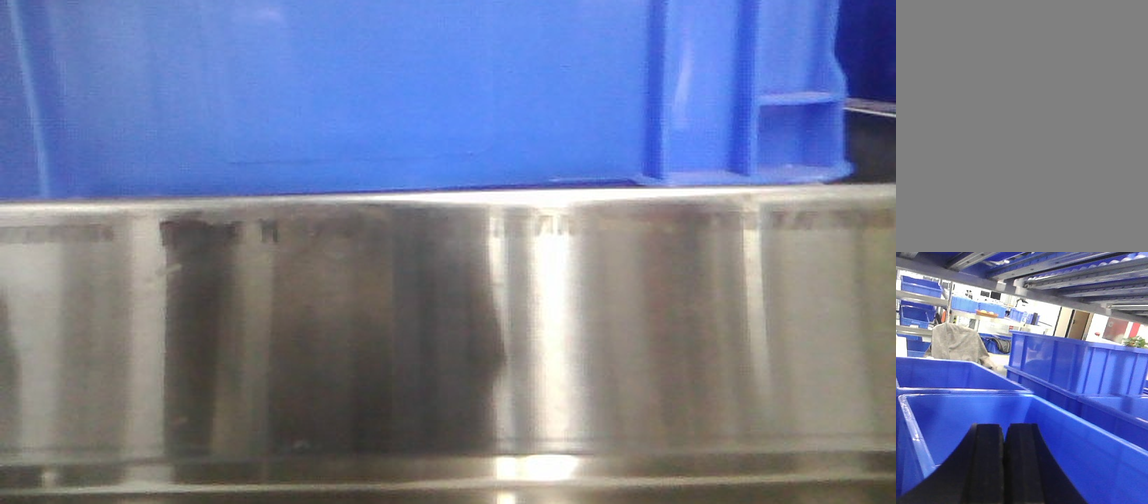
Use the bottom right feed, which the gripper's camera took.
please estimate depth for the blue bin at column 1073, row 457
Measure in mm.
530 mm
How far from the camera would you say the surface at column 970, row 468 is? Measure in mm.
87 mm
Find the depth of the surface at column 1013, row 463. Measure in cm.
9.2 cm
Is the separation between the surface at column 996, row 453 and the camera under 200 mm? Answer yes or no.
yes
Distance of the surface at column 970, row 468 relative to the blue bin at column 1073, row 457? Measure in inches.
18.7 in
